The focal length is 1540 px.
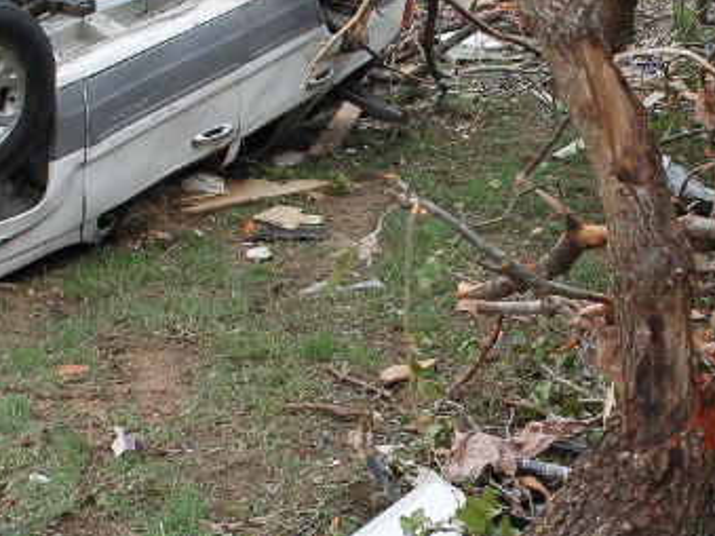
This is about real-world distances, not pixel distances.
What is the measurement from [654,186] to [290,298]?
4.11 metres

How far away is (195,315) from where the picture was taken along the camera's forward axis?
283 inches

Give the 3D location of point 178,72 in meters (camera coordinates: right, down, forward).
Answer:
(-0.92, -1.01, 7.94)

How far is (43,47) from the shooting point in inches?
281

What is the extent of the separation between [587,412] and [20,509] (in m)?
2.03

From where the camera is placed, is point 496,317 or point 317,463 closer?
point 496,317

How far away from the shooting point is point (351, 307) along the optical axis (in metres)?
7.15

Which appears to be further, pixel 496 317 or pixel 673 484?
pixel 496 317

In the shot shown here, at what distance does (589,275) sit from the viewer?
7.19 m

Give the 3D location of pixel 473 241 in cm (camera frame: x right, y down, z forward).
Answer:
(30, -7, 395)

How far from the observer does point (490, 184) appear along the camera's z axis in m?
8.80

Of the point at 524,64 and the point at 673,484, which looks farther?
the point at 524,64

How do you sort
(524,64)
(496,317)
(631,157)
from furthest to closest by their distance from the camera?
(524,64)
(496,317)
(631,157)

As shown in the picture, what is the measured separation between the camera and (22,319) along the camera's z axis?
725 cm

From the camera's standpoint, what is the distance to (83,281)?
7.63 meters

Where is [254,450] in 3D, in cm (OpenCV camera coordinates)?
(-39, 69, 582)

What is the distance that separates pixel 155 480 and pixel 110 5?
332 cm

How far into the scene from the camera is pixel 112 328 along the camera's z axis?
280 inches

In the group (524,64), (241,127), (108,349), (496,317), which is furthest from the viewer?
(524,64)

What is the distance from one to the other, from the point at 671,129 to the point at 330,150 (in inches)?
127

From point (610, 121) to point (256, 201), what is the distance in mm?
5484

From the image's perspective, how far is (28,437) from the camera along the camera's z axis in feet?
19.7

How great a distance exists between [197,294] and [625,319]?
4244 mm
